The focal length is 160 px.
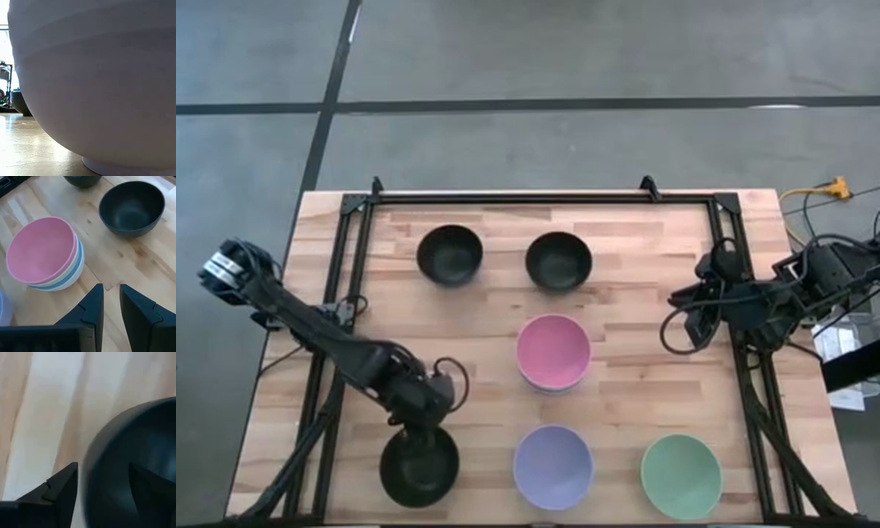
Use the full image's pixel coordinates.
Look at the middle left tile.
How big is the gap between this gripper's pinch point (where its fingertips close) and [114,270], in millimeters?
278

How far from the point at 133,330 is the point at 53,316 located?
13.12 inches

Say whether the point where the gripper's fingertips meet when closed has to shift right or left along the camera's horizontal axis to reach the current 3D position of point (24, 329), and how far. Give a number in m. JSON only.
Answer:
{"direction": "left", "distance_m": 0.033}

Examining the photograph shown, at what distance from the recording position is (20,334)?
3.5 cm

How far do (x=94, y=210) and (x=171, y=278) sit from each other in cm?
29.1

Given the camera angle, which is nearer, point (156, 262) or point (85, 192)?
point (156, 262)

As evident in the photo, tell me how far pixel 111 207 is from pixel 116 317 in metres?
0.27

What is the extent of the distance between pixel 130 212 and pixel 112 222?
59 mm

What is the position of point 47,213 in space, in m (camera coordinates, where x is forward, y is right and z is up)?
(0.534, -0.132, 0.167)

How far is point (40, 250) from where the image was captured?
383mm

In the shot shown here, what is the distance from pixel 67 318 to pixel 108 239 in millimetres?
377

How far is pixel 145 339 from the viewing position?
0.07 m

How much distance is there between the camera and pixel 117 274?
0.38 meters

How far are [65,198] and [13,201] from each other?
8.52 inches

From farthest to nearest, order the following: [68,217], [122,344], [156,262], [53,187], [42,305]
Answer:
[53,187] > [68,217] > [42,305] > [156,262] > [122,344]

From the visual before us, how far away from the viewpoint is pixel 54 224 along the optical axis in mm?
344

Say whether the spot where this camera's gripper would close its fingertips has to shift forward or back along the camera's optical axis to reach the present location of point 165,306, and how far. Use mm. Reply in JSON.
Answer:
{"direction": "forward", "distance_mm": 209}

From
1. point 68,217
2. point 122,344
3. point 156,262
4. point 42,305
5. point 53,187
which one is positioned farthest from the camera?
point 53,187

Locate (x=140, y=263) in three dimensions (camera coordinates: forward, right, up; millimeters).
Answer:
(370, 125, 2)

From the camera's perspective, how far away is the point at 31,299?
0.42m

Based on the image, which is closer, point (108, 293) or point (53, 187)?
point (108, 293)

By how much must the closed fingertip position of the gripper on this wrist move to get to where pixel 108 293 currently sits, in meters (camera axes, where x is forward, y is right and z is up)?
(0.257, 0.028, -0.049)

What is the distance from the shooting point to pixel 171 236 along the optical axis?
1.226ft

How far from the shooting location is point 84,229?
0.46m

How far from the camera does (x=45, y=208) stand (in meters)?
0.55

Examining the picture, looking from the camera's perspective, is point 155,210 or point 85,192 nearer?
point 155,210

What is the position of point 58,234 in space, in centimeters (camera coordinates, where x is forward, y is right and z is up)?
(36.0, -6.4, 6.6)
